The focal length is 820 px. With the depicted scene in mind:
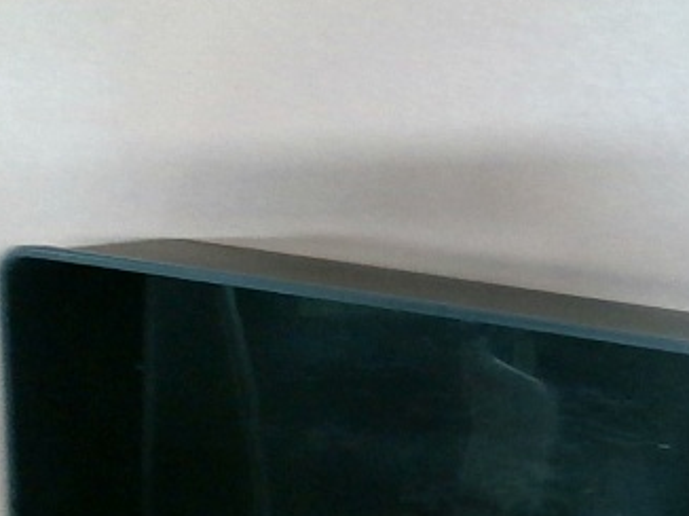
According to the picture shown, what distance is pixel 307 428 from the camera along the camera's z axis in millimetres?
418

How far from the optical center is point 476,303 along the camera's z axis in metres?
0.30

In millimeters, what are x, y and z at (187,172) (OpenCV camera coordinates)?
(-75, -40, 415)

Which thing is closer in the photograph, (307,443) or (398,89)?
(398,89)

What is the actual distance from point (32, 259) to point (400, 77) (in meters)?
0.17

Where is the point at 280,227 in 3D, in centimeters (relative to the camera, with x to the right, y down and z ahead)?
(-3.0, -1.4, 40.6)

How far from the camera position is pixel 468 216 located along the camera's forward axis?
1.243ft

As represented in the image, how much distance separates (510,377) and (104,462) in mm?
207

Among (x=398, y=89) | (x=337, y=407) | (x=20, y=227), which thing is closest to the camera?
(x=398, y=89)

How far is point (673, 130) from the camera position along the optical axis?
0.35 metres

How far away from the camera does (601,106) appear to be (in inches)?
14.00

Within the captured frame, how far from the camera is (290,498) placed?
428 millimetres

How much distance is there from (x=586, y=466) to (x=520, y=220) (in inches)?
4.84

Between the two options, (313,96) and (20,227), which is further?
(20,227)

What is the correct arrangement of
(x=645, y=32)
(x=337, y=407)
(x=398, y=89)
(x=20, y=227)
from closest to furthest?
(x=645, y=32) < (x=398, y=89) < (x=337, y=407) < (x=20, y=227)

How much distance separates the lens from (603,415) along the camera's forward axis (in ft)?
1.22

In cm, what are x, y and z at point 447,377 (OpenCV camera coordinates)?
(5.0, 5.8, 39.2)

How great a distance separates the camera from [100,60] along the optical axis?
16.44 inches

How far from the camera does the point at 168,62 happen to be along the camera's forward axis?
1.340 feet

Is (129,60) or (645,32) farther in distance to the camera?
(129,60)

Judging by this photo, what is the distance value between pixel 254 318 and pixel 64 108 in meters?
0.14

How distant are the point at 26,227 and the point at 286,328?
14.7 cm

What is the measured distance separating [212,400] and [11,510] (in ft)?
0.36
